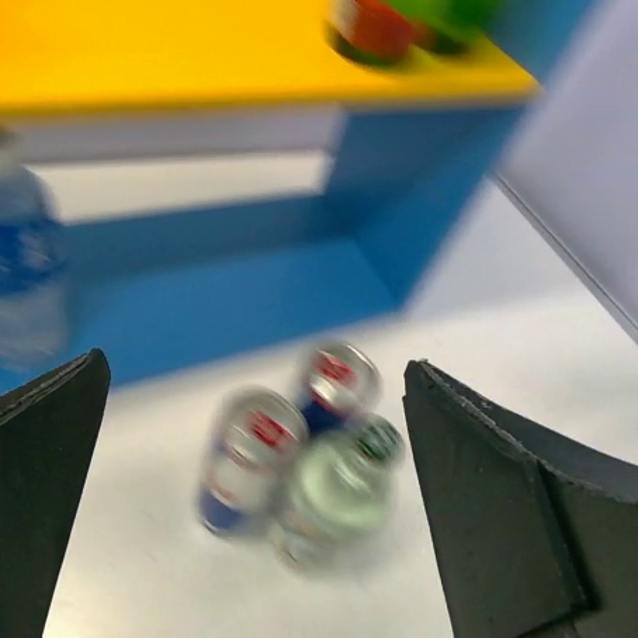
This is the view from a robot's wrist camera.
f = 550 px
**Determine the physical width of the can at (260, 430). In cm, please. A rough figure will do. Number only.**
5

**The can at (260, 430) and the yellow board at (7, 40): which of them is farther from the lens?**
can

